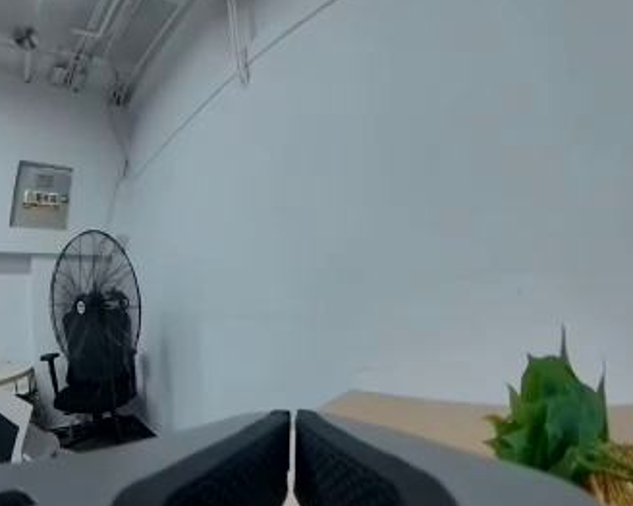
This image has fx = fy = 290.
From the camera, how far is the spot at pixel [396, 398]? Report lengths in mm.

702 millimeters

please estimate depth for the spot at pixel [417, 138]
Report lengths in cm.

75.0 centimeters

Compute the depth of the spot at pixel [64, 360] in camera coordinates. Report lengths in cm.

169.0 centimeters

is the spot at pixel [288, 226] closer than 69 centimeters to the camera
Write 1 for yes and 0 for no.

0

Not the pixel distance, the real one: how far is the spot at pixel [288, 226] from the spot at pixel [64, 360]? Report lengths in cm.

214.9 centimeters

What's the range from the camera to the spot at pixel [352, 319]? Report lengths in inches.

33.1 inches

